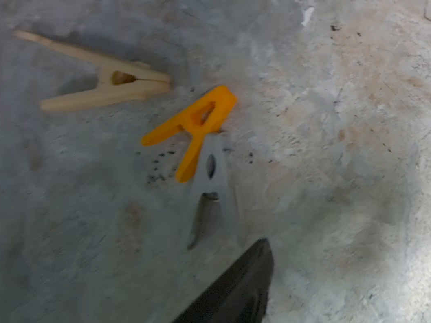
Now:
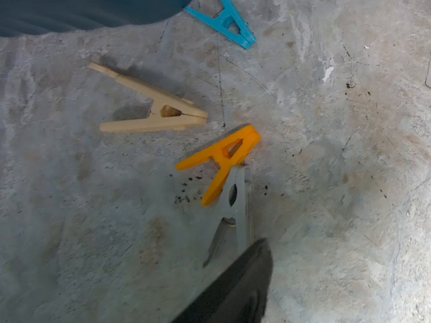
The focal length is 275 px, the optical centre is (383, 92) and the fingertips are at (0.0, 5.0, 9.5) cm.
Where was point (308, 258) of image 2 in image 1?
[308, 227]
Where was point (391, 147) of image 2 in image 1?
[391, 94]
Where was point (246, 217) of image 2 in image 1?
[230, 190]
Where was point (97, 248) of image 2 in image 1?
[67, 242]
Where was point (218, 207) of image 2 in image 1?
[196, 182]
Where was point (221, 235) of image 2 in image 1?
[205, 213]
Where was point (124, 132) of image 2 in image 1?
[74, 110]
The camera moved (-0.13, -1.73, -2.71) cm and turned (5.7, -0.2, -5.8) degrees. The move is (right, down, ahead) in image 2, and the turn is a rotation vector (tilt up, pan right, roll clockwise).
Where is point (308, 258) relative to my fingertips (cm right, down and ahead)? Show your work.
Same point in image 1: (308, 227)
Lens distortion: small
With the camera's turn undone = (308, 227) rotated by (-5.7, 0.2, 5.8) degrees = (290, 254)
Shift in x = 290 - 308 = -18 px
Pixels from centre = 290 - 383 = -93 px
Depth = (focal length * move right - pixels from centre * move ahead) / shift = (275 * (-0.13) - (-93) * (-2.71)) / (-18) = (-35.75 - 252.03) / (-18) = -287.78 / (-18) = 16.0 cm
Right of the camera ~ -4.4 cm
Down from the camera ~ 9.1 cm
Offset = (right, down, depth) - fingertips = (-4.4, 9.1, 16.0) - (0.0, 5.0, 9.5) = (-4.4, 4.1, 6.5) cm
Is that point where the fingertips would close? no
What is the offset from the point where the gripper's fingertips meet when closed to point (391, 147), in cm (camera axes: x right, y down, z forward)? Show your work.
Same point in image 1: (391, 94)
Lens distortion: small, but non-square pixels can throw off triangulation
Depth ~ 18.1 cm
Right of the camera ~ 0.5 cm
Down from the camera ~ 3.4 cm
Offset = (right, down, depth) - fingertips = (0.5, 3.4, 18.1) - (0.0, 5.0, 9.5) = (0.5, -1.6, 8.6) cm
Is that point where the fingertips would close? no
